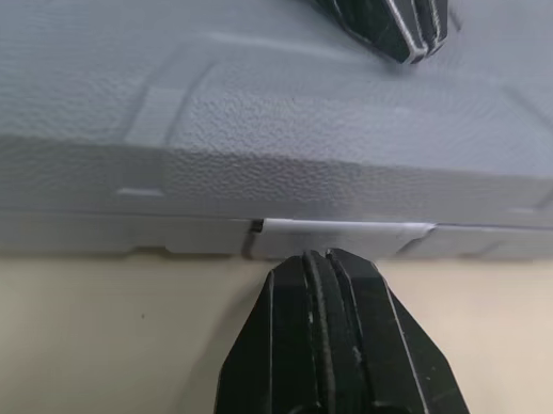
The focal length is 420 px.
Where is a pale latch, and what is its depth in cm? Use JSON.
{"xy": [331, 236], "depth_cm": 9.5}
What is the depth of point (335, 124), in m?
0.08
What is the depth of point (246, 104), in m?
0.07
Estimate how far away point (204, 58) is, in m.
0.08
